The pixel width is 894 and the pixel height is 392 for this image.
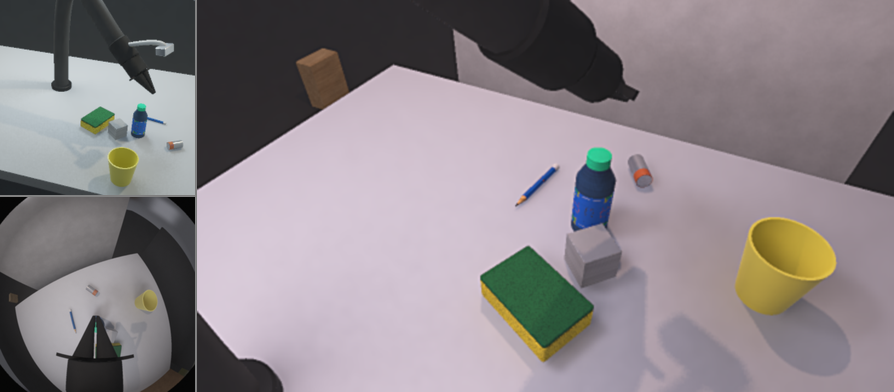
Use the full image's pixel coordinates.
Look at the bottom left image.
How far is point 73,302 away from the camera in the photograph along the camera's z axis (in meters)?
0.32

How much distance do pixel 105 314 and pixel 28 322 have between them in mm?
451

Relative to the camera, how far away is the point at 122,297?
334mm

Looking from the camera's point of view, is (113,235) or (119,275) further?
(113,235)

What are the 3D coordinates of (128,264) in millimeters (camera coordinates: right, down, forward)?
(175, -169, 375)

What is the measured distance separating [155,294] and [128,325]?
0.611 ft

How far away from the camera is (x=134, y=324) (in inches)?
12.12

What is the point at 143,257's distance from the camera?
0.46m

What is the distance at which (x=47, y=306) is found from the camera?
31.3 centimetres

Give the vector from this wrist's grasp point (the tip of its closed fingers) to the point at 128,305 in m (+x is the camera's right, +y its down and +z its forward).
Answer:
(0.148, 0.010, 0.191)

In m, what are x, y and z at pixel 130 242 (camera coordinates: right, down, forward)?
(0.695, -1.111, 1.212)

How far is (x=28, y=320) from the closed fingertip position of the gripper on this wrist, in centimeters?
45.3

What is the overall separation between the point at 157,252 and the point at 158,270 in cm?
12.2

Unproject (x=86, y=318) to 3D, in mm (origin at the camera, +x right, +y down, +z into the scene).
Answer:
(-48, 105, 309)

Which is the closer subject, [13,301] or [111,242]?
[111,242]

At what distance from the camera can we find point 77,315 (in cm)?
31.1

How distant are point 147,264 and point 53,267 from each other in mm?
776

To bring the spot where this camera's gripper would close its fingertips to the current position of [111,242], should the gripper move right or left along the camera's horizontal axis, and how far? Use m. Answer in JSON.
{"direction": "right", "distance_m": 0.132}

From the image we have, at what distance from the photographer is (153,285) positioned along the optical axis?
14.00 inches

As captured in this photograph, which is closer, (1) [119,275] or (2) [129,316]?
(2) [129,316]

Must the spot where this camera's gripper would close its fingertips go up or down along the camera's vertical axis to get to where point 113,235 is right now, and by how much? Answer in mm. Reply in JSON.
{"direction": "up", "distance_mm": 523}

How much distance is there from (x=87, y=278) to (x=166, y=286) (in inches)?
20.58

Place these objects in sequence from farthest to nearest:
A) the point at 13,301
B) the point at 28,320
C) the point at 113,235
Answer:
the point at 13,301, the point at 113,235, the point at 28,320

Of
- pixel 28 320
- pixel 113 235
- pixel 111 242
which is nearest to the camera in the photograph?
pixel 28 320

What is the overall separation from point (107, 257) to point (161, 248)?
58.0 centimetres

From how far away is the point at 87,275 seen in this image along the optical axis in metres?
0.35

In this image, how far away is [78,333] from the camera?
29.3cm
